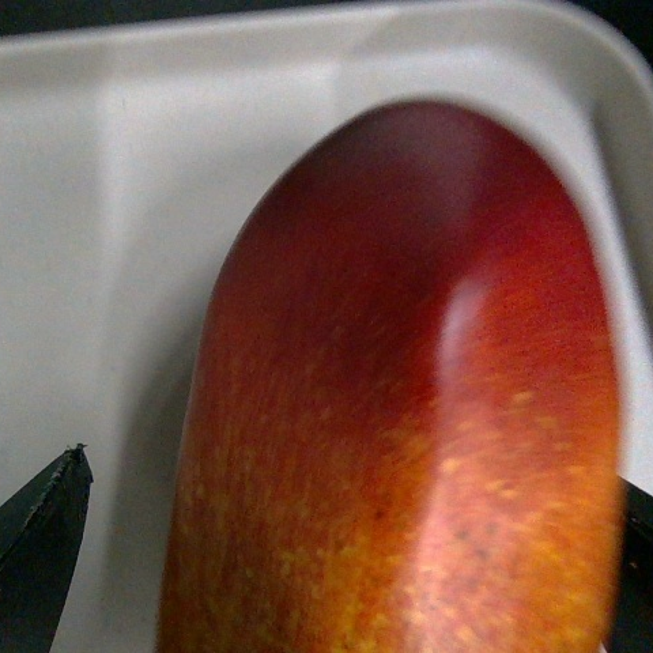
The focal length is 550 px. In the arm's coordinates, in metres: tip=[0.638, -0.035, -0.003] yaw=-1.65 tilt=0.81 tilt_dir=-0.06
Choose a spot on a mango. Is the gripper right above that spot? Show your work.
Mango: pixel (397, 407)
Going straight down, the gripper lands at: (306, 461)
Offset right in the picture: about 0.008 m
Offset up in the picture: about 0.004 m
Picture right, in the arm's axes = (cos(yaw), sin(yaw)) = (cos(-1.65), sin(-1.65)) = (-0.079, -0.997)
Picture up, in the arm's axes = (-sin(yaw), cos(yaw)) = (0.997, -0.079)
Move = offset right * picture right + offset up * picture up = 0.008 * (-0.079, -0.997) + 0.004 * (0.997, -0.079) = (0.003, -0.008) m
Target = tip + move = (0.638, -0.035) + (0.003, -0.008) = (0.641, -0.043) m
Length of the move = sqrt(0.003^2 + (-0.008)^2) = 0.009 m
Lined up (within 0.02 m)? 0.009 < 0.02, so yes
